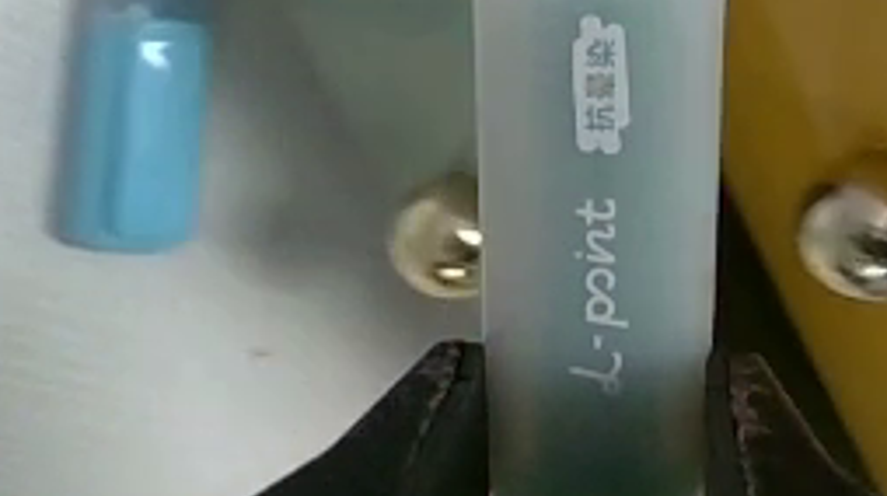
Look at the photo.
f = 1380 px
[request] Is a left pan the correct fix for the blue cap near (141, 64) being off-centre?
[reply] yes
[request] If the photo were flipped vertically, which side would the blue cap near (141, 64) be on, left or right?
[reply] left
